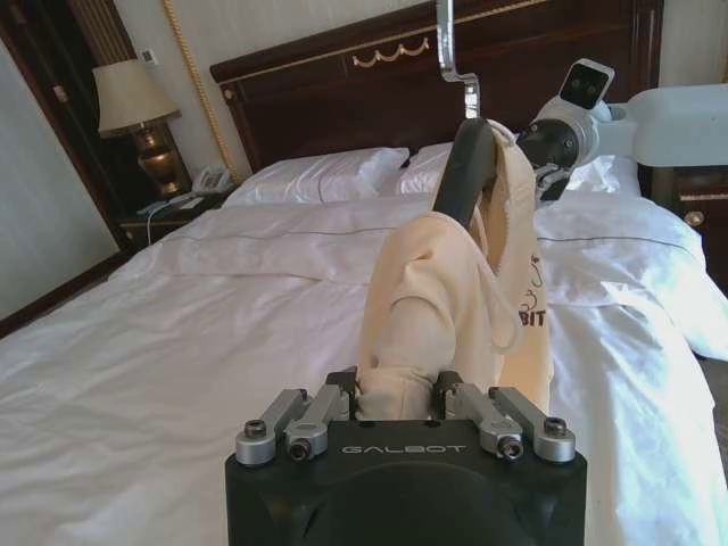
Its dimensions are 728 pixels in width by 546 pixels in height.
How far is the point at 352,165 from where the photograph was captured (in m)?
1.938

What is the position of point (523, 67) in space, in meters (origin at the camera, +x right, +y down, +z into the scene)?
(0.595, -0.795, 1.673)

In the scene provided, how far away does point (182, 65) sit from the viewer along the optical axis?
2.396 m

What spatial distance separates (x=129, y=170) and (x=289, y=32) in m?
2.037

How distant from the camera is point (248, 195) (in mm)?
2049

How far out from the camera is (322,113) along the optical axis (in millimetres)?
2133

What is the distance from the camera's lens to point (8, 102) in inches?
116.99

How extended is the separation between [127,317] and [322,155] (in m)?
1.284

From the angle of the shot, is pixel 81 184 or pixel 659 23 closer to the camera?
pixel 659 23

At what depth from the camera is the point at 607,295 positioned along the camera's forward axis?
0.824 metres

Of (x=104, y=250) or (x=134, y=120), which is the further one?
(x=104, y=250)

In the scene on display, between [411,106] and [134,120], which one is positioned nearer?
[411,106]

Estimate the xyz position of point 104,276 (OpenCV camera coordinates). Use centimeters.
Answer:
(-206.8, -1.5, 351.5)

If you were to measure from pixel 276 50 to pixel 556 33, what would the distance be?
1.205 meters

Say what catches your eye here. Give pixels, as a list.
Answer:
- hanger [461, 170]

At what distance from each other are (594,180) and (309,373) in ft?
3.404

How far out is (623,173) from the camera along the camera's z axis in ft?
4.658

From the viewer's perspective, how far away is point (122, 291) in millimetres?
1555
